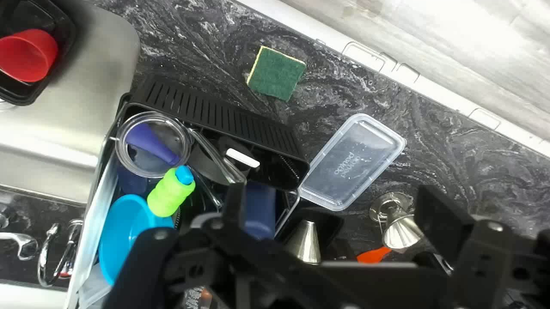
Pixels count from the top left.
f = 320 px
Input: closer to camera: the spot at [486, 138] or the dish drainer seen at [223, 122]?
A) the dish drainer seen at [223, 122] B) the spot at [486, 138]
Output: A)
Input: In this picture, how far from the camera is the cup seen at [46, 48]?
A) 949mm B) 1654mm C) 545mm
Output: C)
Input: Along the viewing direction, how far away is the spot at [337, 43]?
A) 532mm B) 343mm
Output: A)
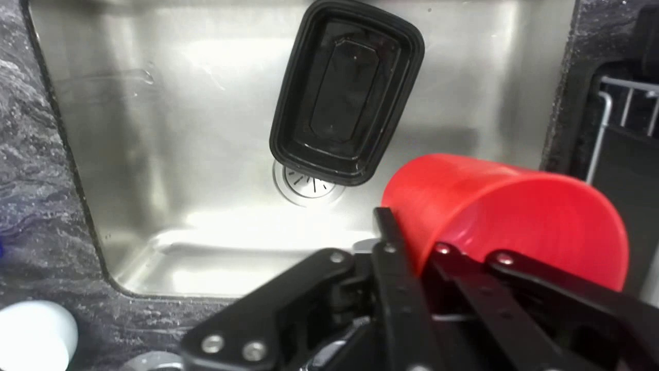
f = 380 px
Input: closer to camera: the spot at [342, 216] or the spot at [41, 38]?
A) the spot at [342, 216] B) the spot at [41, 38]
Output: B)
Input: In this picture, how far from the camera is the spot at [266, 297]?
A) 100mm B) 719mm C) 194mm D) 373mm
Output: A)
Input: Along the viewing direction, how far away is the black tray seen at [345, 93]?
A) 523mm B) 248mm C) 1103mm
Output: A)
